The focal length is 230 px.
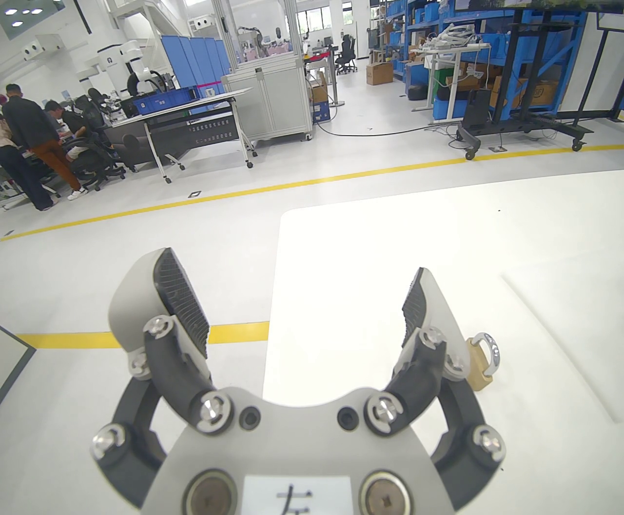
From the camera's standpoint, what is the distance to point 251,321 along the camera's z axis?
1222 mm

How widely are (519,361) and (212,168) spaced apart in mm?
3268

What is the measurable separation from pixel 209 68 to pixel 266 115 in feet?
18.14

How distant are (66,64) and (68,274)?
619.1cm

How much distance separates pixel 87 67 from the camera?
3.07 m

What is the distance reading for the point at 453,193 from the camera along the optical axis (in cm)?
46.7

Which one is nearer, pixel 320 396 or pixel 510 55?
pixel 320 396

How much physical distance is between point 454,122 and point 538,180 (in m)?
2.86

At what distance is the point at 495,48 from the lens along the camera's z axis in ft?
6.94

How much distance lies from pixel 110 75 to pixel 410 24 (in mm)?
5319

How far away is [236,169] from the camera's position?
2.74m

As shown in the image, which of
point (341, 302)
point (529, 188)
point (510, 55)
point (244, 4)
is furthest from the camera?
point (244, 4)

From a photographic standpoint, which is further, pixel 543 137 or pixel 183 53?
pixel 183 53

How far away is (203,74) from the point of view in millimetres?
6357

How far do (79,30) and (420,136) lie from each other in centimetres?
756.3

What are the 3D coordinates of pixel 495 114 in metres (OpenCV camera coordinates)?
(1.742, -1.307, 1.981)

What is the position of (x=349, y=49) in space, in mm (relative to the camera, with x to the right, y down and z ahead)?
(1276, -5729, 6126)

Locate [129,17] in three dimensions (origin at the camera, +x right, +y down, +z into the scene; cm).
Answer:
(-416.3, -577.3, 493.5)

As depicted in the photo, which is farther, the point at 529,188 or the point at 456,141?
the point at 456,141

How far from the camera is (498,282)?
1.022ft

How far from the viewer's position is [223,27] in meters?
2.37

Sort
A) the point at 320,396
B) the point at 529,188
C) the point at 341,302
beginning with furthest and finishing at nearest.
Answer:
the point at 529,188, the point at 341,302, the point at 320,396

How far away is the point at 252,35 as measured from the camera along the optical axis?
8.159 feet
